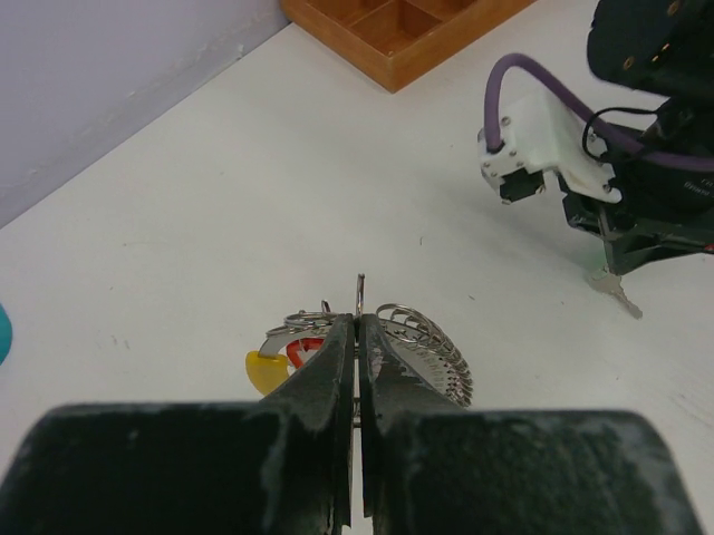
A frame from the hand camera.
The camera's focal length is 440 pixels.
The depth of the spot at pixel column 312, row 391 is 8.3 cm.
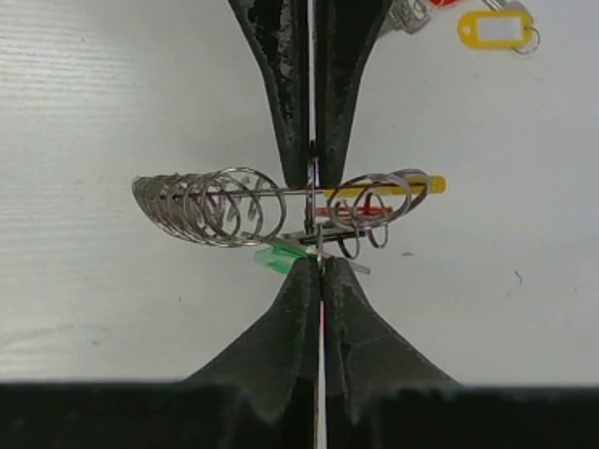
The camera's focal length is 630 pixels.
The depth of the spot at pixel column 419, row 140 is 35.8 cm.
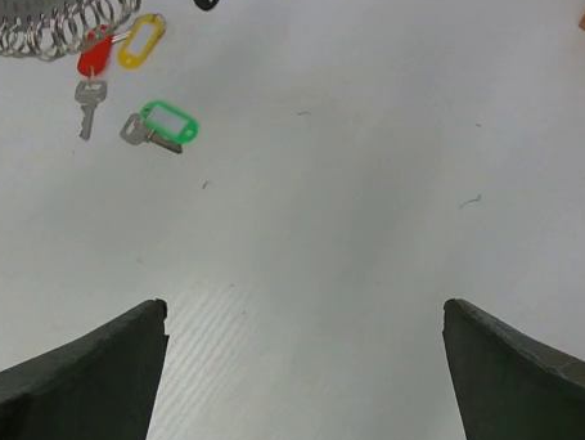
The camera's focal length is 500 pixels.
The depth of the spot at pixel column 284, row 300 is 33.1 cm.
